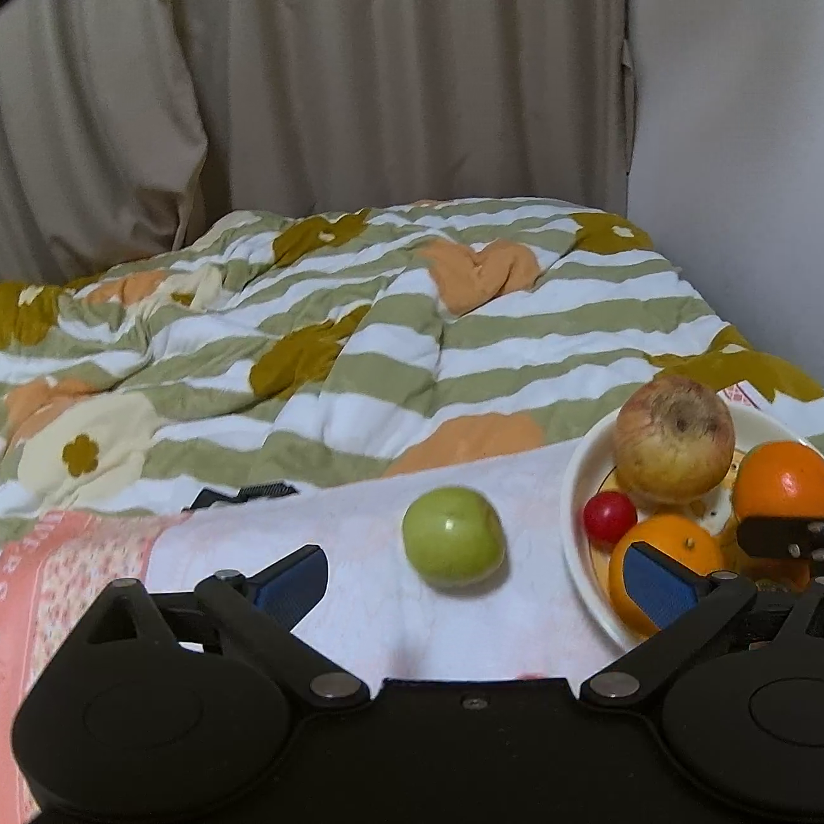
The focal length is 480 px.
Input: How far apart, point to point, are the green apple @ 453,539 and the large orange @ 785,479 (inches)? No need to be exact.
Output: approximately 6 in
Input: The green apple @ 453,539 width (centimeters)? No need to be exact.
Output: approximately 5 cm
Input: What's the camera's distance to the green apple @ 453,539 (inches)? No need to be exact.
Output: approximately 9 in
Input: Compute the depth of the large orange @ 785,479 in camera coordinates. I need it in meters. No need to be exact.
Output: approximately 0.18 m
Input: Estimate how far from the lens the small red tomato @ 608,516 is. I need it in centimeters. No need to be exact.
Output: approximately 24 cm
